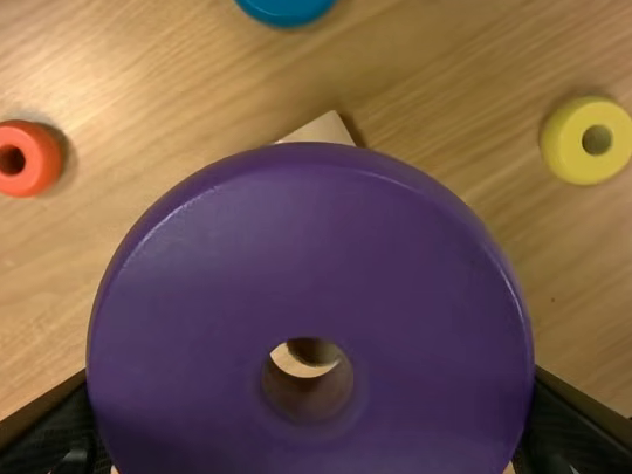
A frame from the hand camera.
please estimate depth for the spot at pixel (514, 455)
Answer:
8.6 centimeters
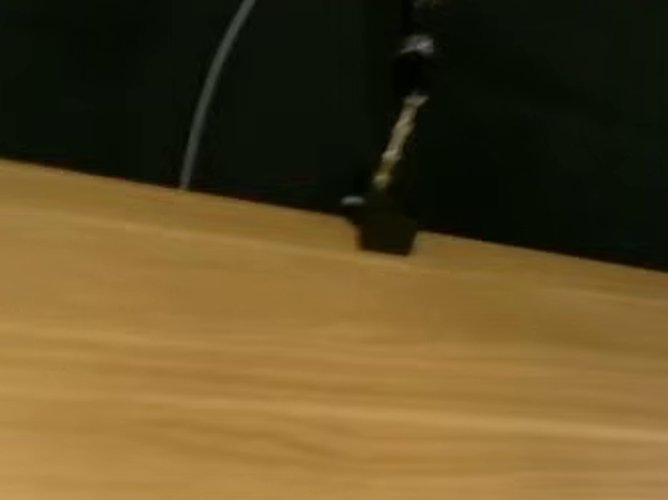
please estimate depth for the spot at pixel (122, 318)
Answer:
47.4 centimeters
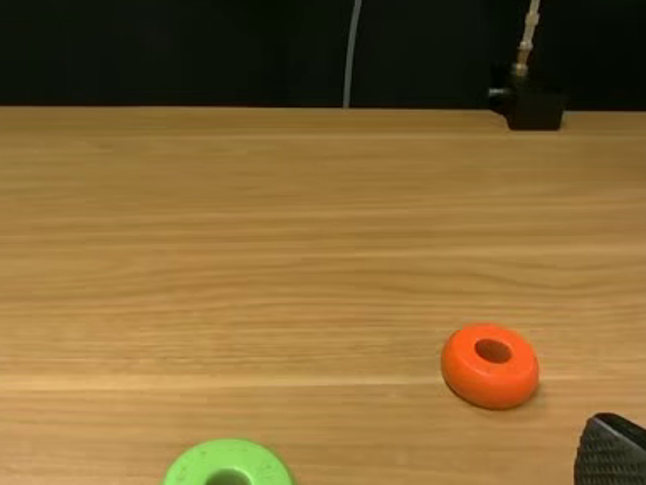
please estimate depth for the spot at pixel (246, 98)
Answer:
70.0 centimeters
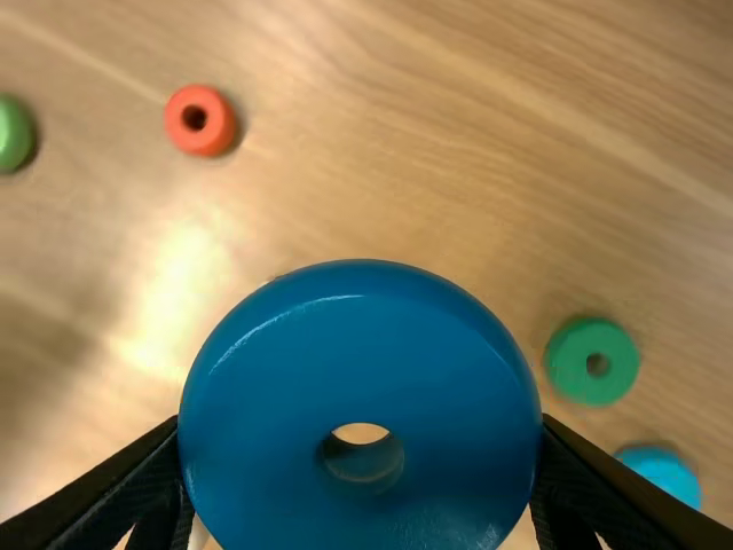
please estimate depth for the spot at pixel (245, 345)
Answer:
7.2 centimeters
